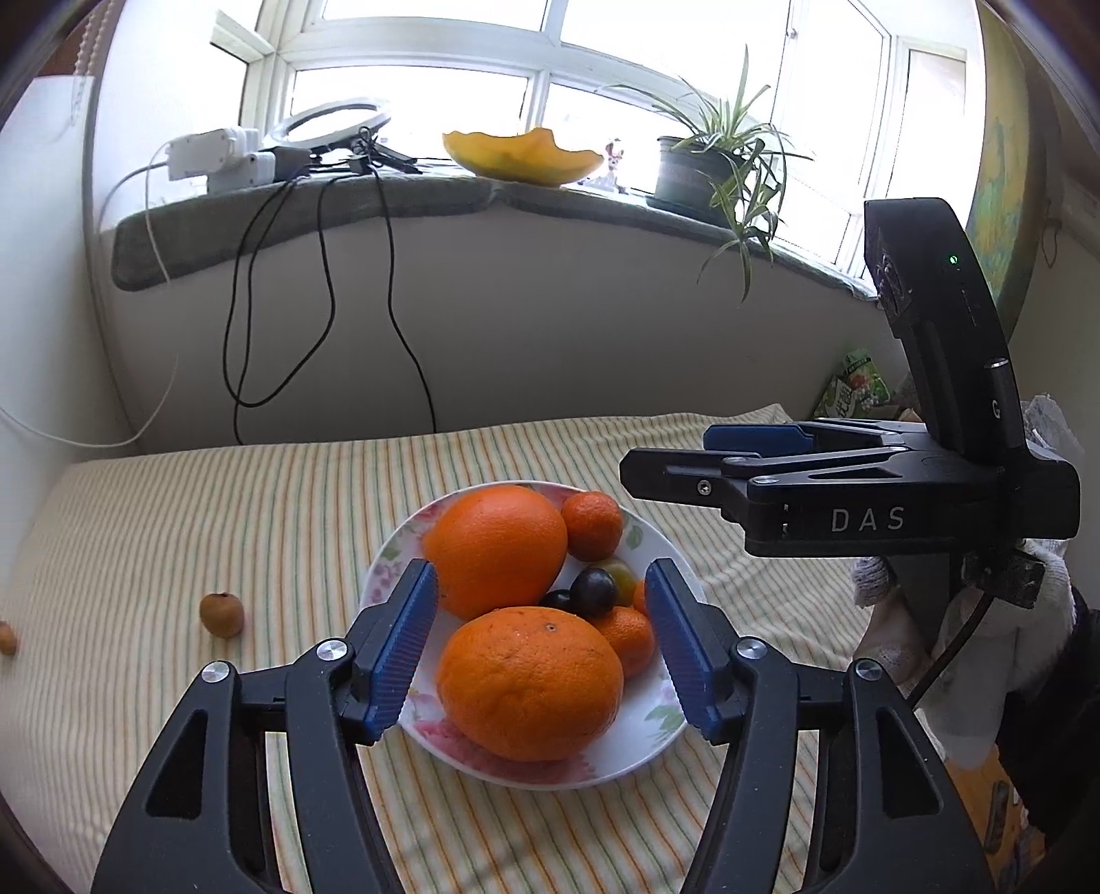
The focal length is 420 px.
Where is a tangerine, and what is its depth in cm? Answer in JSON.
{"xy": [529, 684], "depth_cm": 12.7}
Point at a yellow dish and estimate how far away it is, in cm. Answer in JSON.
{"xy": [529, 156], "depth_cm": 34.2}
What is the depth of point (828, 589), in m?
0.264
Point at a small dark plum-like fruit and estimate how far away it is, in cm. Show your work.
Position in the image: (593, 594)
Edge pixels: (570, 596), (617, 588)
Size in the image = √((617 - 570)² + (596 - 588)²) = 48 px
Actual size ≈ 2.3 cm
Distance from the camera = focal length × actual size / size in the image = 420 × 2.3 / 48 = 20.1 cm
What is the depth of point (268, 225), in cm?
28.9
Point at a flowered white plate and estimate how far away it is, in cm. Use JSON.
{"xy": [651, 718], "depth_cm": 16.3}
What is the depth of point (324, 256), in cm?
32.4
